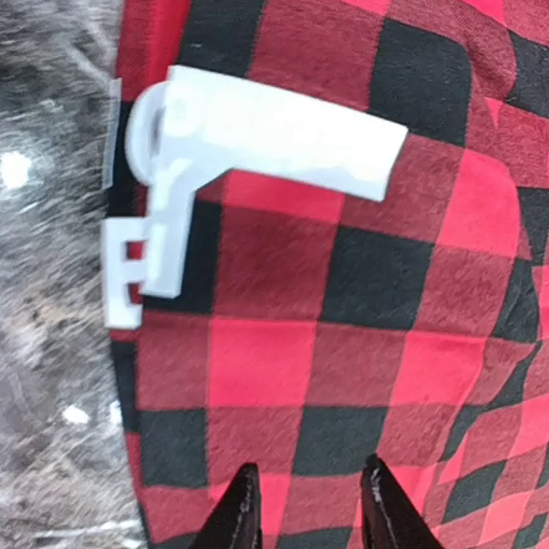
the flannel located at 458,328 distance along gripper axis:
7.9cm.
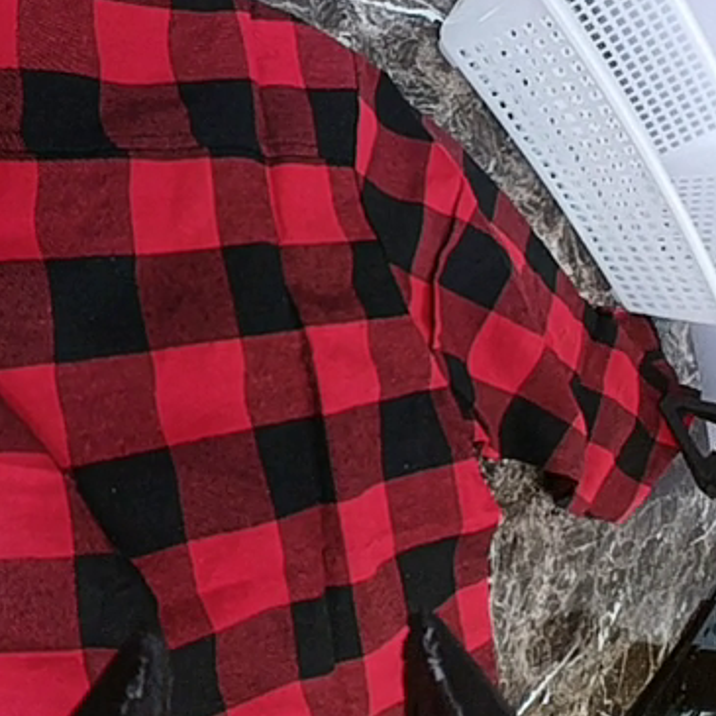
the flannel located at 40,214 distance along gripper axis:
16.6cm.
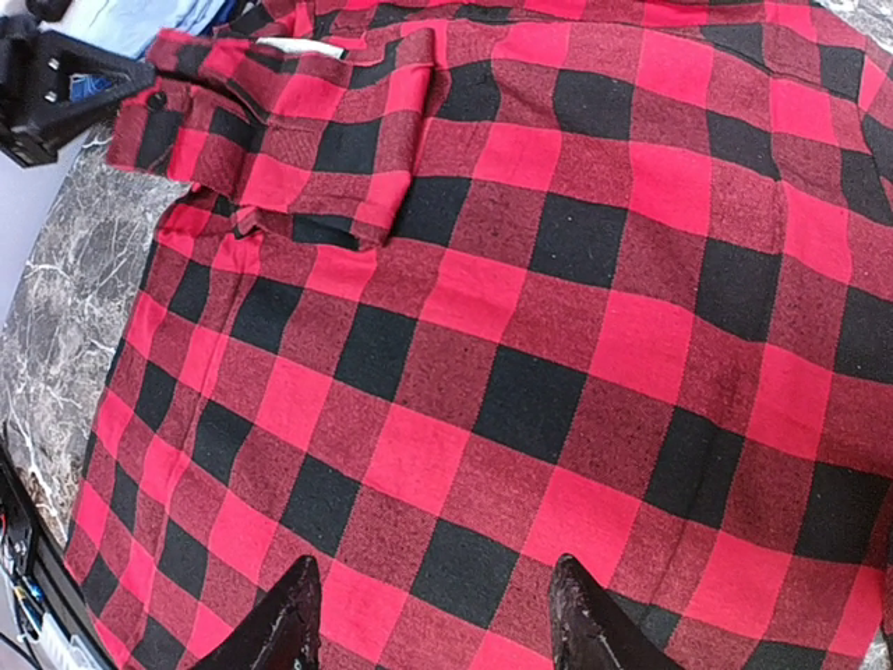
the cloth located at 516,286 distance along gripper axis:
14.3cm.
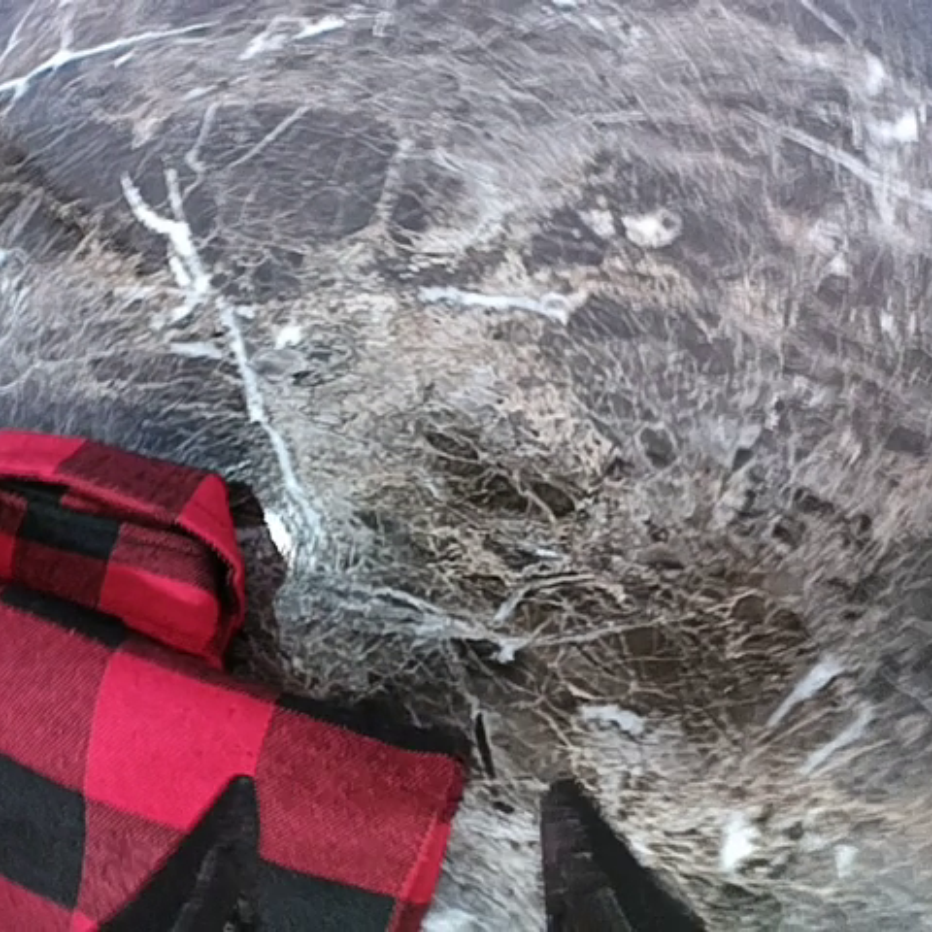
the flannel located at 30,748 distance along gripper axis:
2.9cm.
